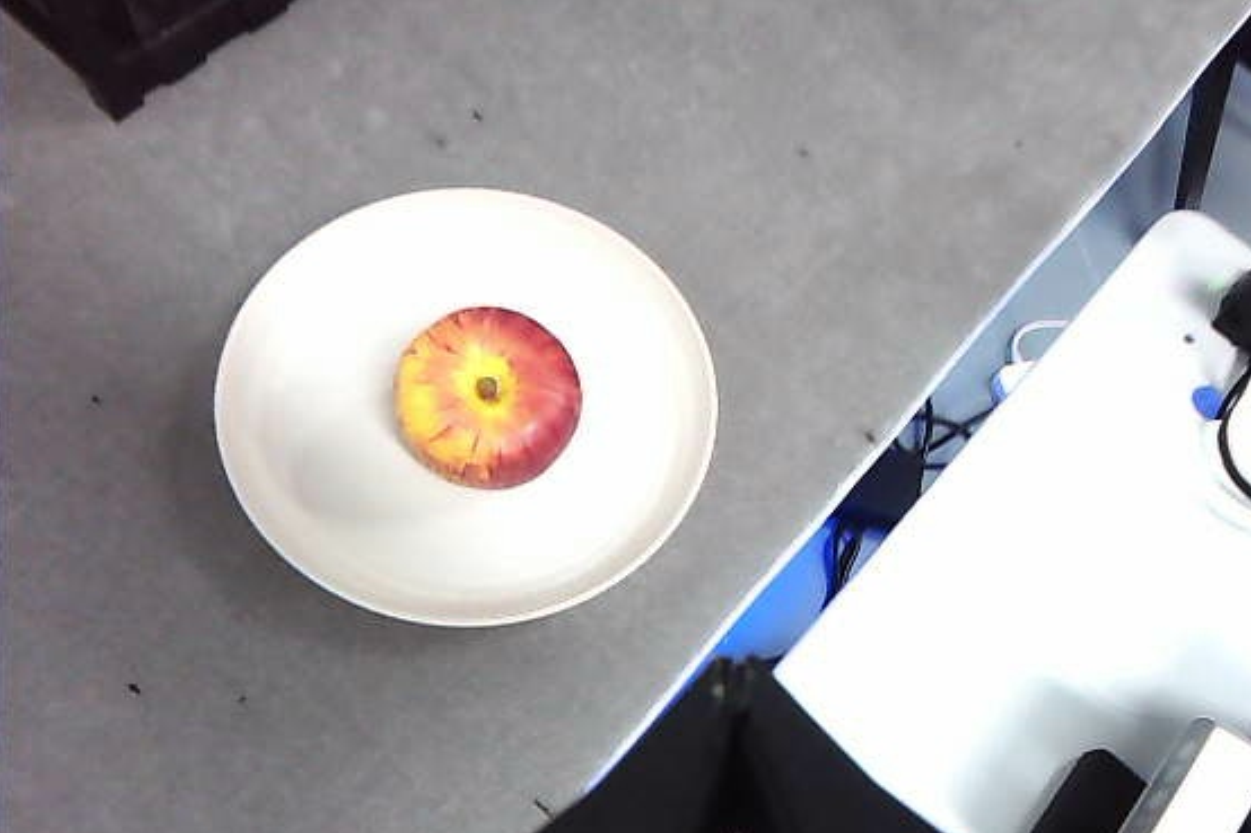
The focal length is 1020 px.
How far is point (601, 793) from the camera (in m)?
0.094
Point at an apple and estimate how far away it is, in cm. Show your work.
Position in the image: (488, 391)
Edges: (421, 332), (551, 461)
Size in pixels = sqrt((551 - 421)^2 + (461 - 332)^2) = 183 px
Actual size: about 6.9 cm
Depth = focal length * actual size / size in pixels = 1020 * 6.9 / 183 = 38.5 cm
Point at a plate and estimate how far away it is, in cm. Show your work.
Position in the image: (409, 545)
Edges: (215, 407), (716, 407)
Size in pixels = 716 - 215 = 501 px
Actual size: about 20.0 cm
Depth = focal length * actual size / size in pixels = 1020 * 20.0 / 501 = 40.7 cm
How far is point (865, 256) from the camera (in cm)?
51.3
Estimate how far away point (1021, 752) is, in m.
0.437
